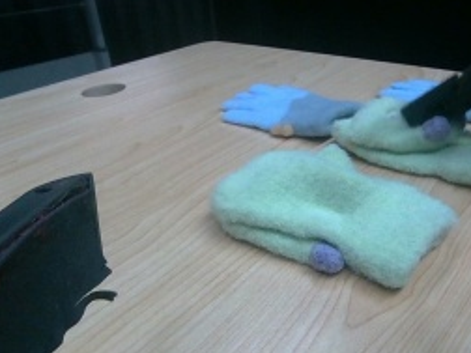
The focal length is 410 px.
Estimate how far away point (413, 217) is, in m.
0.189
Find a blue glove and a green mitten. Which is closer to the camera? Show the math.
Blue glove: pixel (281, 109), depth ≈ 34.7 cm
Green mitten: pixel (331, 217), depth ≈ 19.4 cm
Depths: 19.4 < 34.7
Answer: green mitten
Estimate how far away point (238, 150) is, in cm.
30.7
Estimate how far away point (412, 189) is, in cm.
20.7
